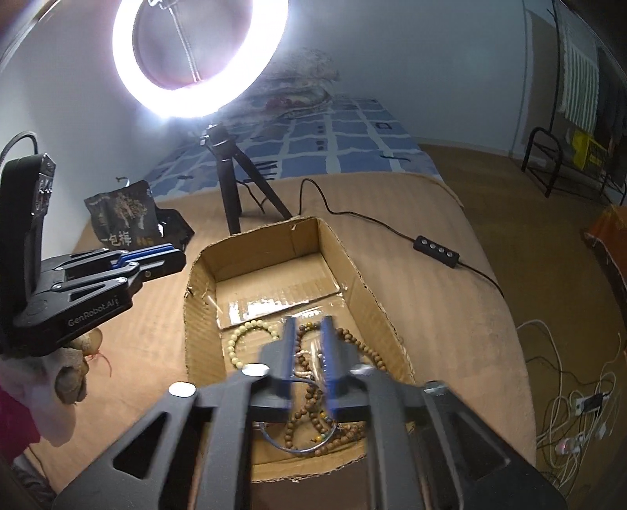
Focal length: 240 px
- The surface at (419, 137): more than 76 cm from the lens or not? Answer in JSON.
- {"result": true}
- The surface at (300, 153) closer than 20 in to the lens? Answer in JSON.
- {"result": false}
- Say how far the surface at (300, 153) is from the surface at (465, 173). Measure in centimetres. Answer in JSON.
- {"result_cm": 105.0}
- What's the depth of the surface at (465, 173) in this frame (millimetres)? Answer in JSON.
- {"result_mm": 1095}
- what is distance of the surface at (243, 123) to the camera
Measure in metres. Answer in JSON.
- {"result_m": 0.920}
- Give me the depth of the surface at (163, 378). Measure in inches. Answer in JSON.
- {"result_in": 9.0}
